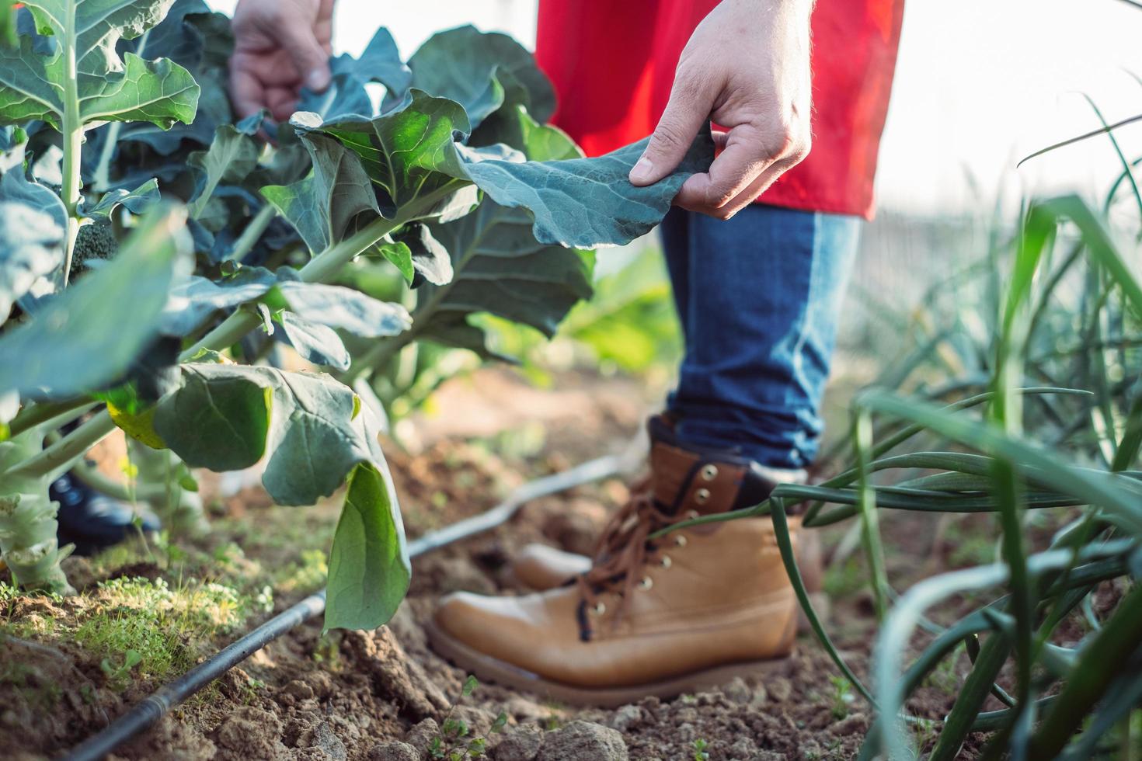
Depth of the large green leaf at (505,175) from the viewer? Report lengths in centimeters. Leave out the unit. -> 67.1
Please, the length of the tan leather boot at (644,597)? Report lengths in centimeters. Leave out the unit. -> 29.7
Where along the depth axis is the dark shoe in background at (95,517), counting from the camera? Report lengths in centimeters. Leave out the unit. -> 93.2
